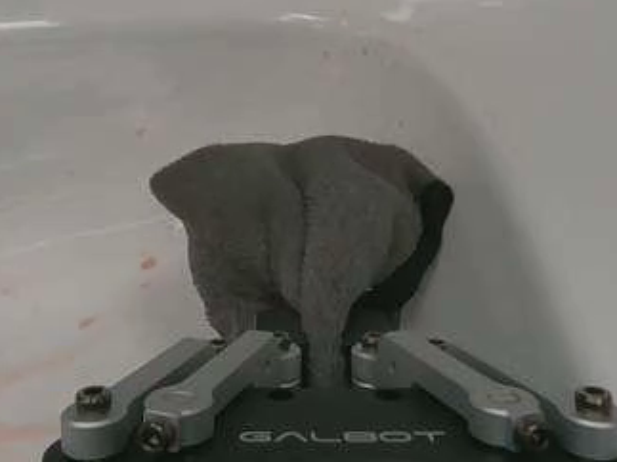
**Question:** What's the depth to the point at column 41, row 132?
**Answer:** I'd say 32.4 cm.

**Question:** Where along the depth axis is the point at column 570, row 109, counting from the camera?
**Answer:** That's 27.0 cm.

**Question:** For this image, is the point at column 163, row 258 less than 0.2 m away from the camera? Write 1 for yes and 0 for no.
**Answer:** 0

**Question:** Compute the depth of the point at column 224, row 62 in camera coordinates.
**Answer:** I'd estimate 31.3 cm.

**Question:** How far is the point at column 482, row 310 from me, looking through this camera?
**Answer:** The camera is 22.6 cm from the point at column 482, row 310.

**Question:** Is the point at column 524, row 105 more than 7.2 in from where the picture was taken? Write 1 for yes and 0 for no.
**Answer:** 1

